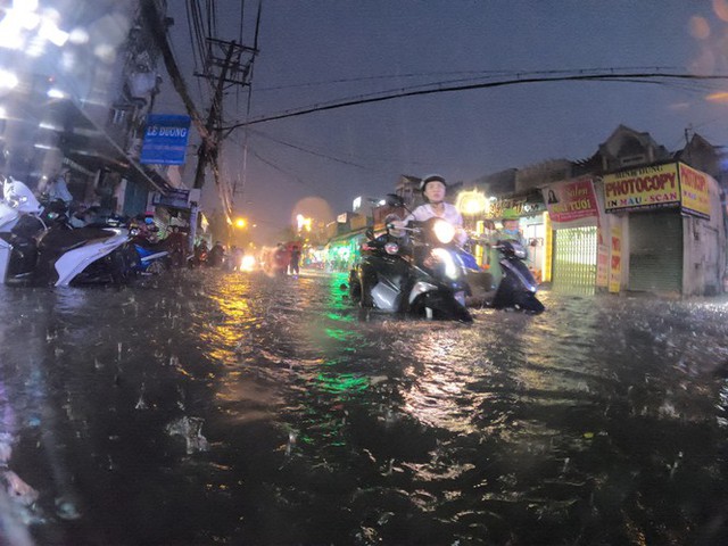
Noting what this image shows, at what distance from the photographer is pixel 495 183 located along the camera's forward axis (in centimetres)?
2725

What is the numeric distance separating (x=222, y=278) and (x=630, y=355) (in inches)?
476

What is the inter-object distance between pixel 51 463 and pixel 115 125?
1929 centimetres

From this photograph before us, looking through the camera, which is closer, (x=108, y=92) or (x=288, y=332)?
(x=288, y=332)

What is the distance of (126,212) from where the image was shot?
69.9 ft

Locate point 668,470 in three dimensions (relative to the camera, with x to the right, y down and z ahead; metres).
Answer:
(1.21, 0.78, 1.62)

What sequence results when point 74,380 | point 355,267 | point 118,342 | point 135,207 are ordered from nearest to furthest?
point 74,380 < point 118,342 < point 355,267 < point 135,207

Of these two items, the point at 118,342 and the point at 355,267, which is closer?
the point at 118,342

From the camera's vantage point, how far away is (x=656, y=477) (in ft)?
5.15

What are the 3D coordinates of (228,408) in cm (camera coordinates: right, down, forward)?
(-67, 67, 201)

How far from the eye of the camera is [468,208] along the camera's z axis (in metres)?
20.0

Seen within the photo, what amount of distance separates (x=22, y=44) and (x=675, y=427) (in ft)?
46.2

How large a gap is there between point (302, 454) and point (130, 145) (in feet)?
68.2

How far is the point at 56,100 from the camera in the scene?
11.2 meters

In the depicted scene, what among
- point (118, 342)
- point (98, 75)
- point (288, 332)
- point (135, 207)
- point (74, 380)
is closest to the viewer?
point (74, 380)

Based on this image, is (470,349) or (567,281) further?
(567,281)

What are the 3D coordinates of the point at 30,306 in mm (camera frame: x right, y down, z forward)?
(-3682, 370, 4516)

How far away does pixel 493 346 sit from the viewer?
3766 millimetres

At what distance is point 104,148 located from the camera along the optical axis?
48.6 ft

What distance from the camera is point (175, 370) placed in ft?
8.54

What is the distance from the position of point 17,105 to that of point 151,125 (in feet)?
26.1

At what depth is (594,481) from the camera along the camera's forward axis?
151 centimetres

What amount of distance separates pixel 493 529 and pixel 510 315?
523 centimetres
